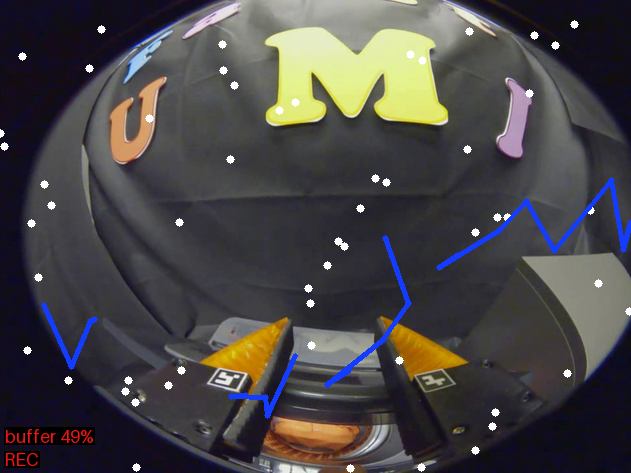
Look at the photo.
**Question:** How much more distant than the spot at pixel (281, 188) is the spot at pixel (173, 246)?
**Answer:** approx. 5.9 in

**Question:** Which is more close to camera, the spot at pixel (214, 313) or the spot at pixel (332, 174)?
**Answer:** the spot at pixel (332, 174)

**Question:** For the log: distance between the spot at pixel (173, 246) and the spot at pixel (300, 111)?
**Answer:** approx. 23.7 in

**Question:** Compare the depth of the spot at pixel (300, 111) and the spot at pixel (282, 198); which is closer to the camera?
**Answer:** the spot at pixel (300, 111)

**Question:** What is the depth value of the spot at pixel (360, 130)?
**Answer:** approx. 13.9 in

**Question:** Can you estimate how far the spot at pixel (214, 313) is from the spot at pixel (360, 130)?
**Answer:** approx. 36.2 in

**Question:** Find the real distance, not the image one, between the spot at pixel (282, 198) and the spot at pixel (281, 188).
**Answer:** approx. 1.0 in

